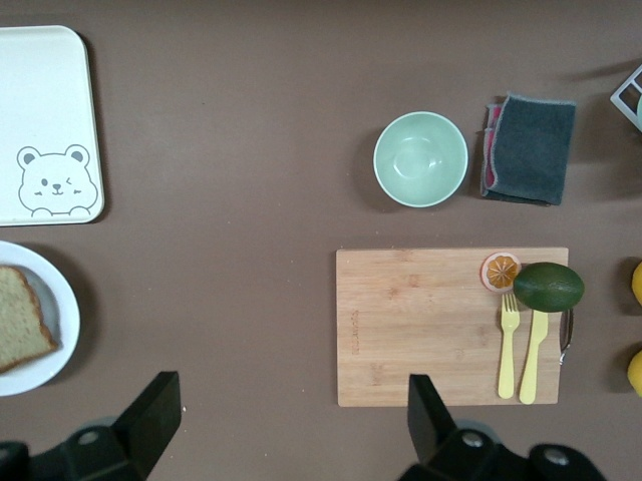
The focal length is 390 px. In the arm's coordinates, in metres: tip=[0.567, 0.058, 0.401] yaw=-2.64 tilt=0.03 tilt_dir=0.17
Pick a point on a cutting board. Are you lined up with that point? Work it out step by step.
Cutting board: pixel (417, 313)
Spot straight below the gripper: (321, 253)
Offset right in the image: about 0.137 m
Offset up in the image: about -0.087 m
Image right, in the arm's axes = (cos(yaw), sin(yaw)) = (cos(-2.64), sin(-2.64)) = (-0.877, -0.481)
Image up, in the arm's axes = (-sin(yaw), cos(yaw)) = (0.481, -0.877)
Move = offset right * image right + offset up * image up = 0.137 * (-0.877, -0.481) + (-0.087) * (0.481, -0.877) = (-0.162, 0.010) m
Target = tip + move = (0.567, 0.058) + (-0.162, 0.010) = (0.405, 0.068) m
Length of the move = sqrt((-0.162)^2 + 0.010^2) = 0.162 m
Lined up (within 0.02 m)? 0.162 >= 0.02, so no
